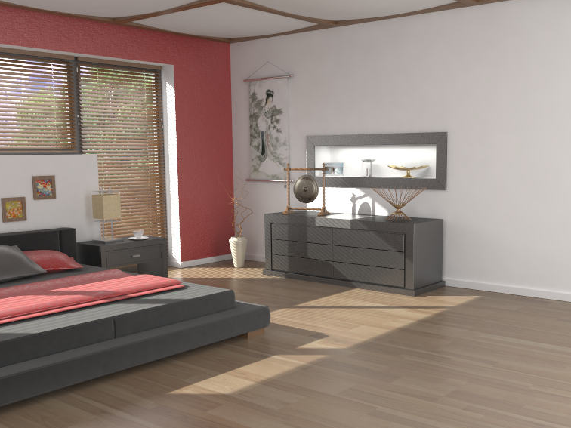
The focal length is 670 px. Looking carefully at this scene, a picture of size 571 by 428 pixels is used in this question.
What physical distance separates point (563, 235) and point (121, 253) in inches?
147

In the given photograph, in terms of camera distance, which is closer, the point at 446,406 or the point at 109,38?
the point at 446,406

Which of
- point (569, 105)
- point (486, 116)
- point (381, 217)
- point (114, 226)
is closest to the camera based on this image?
point (569, 105)

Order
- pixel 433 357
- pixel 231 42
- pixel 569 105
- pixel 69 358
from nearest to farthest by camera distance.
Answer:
pixel 69 358 → pixel 433 357 → pixel 569 105 → pixel 231 42

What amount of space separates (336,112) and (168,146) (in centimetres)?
183

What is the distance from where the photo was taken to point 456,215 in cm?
584

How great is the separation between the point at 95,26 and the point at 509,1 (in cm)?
365

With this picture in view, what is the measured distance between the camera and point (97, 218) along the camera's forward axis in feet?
19.9

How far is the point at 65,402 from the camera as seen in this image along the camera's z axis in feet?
10.8

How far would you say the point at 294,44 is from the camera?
6928 millimetres

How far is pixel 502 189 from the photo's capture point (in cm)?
554

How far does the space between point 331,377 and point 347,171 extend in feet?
11.9

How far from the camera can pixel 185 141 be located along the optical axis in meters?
7.13

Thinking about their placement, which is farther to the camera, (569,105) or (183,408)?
(569,105)

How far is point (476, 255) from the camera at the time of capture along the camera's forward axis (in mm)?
5733

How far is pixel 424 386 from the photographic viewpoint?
3379 mm

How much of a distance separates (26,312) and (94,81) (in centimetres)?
333

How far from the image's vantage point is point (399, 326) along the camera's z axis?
4571mm

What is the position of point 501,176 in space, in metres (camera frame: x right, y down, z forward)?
(1.81, -0.32, 5.53)

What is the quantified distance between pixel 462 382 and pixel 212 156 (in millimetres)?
4609

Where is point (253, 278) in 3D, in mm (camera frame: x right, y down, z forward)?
(-307, 625, 6446)

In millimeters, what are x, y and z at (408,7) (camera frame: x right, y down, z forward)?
(990, -1659, 5416)
